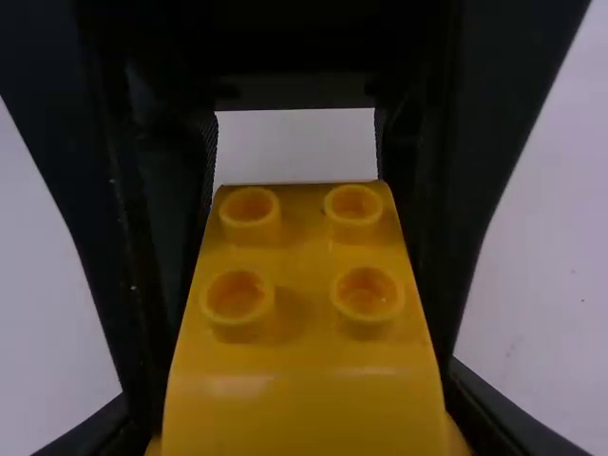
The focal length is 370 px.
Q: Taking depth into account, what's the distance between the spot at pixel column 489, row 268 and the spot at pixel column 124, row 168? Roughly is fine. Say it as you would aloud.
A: Twelve centimetres
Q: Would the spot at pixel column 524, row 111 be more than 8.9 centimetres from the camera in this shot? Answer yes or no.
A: No
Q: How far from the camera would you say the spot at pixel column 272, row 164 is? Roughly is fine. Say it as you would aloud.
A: Seventeen centimetres
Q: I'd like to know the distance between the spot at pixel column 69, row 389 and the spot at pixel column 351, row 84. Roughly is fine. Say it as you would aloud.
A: Eleven centimetres
